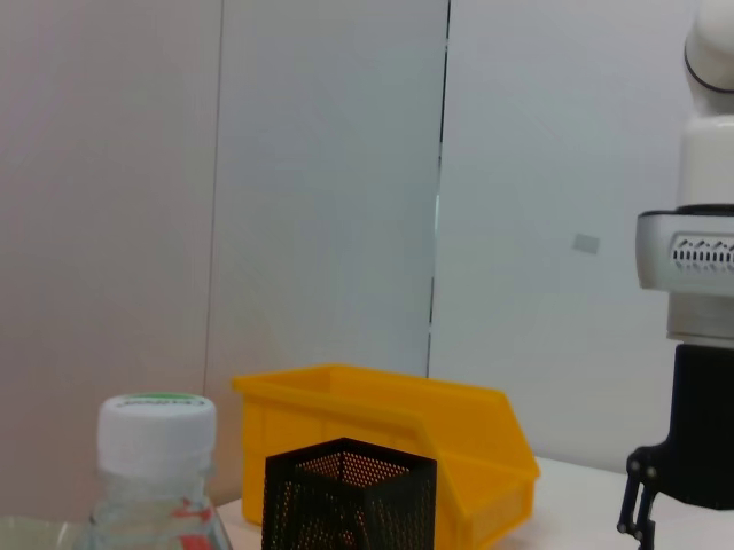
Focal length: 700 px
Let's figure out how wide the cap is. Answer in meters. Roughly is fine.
0.03
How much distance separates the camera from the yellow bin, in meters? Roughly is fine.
0.60
